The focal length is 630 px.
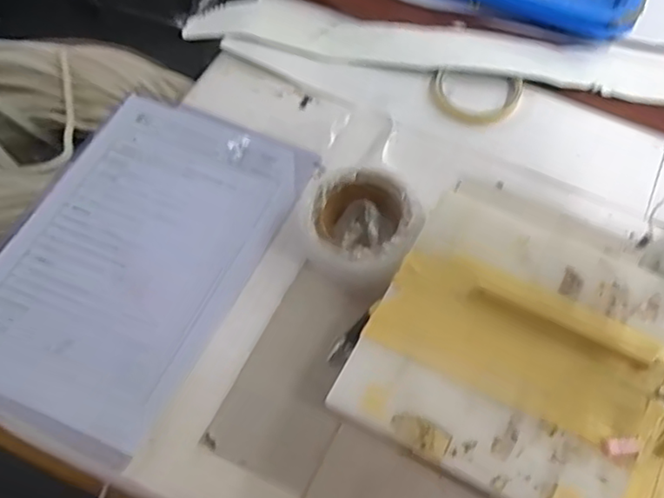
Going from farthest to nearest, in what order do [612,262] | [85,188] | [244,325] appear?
[85,188] → [244,325] → [612,262]

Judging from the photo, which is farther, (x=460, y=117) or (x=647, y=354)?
(x=460, y=117)

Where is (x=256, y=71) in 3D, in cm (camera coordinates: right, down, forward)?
(-7.3, -18.0, 64.6)

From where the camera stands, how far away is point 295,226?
0.571 metres

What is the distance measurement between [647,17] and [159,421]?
2.026 ft

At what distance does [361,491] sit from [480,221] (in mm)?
223

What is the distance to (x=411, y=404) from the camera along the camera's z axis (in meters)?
0.432

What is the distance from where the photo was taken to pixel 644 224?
1.786ft

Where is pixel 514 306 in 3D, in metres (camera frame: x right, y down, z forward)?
(0.135, 0.042, 0.453)

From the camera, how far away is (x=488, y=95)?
61.7cm

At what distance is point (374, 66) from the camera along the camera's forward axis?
2.091 feet

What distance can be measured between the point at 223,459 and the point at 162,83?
23.46 inches

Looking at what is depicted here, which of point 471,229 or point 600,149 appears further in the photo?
point 600,149

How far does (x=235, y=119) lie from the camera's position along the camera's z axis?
0.640 meters

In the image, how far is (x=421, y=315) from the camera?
1.498ft

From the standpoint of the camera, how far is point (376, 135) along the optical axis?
0.604m

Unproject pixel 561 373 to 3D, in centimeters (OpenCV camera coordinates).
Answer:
(16.1, 8.7, 42.7)

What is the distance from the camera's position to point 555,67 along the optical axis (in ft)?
2.022

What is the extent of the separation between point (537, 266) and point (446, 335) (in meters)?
0.093

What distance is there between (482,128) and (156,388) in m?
0.375

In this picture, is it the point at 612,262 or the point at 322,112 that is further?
the point at 322,112

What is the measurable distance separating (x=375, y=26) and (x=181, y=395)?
1.337 feet

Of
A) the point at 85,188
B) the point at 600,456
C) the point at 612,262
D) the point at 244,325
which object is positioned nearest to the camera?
the point at 600,456
